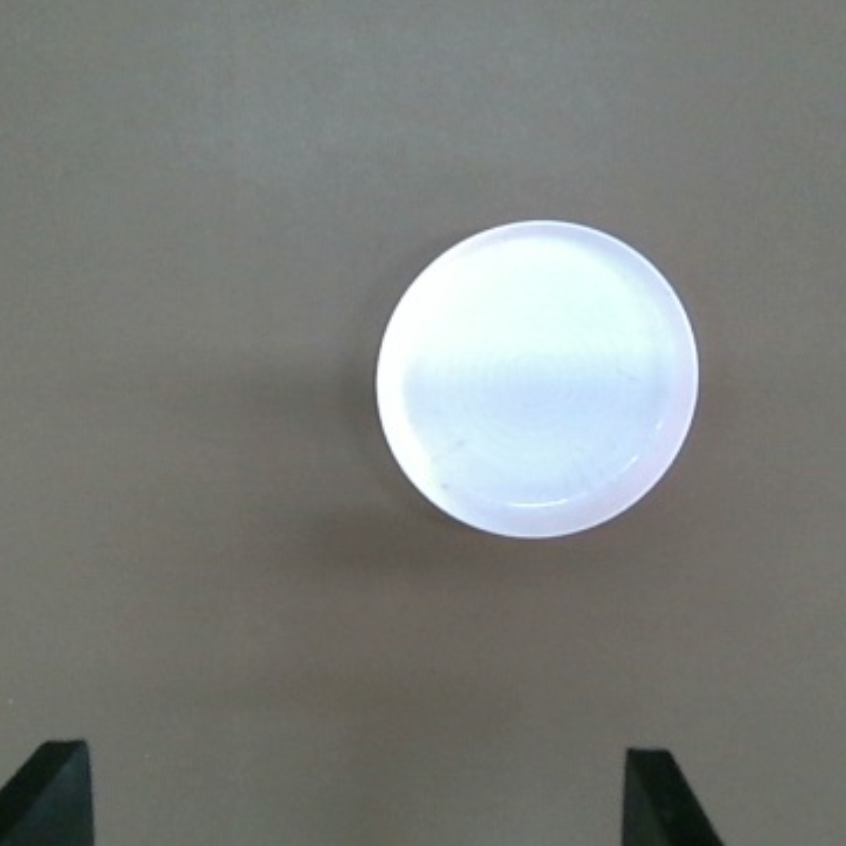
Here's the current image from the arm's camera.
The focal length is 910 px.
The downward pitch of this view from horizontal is 77°.
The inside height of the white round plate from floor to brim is 1.1 cm.
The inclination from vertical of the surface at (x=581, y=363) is 89°.
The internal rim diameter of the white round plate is 17.1 cm.
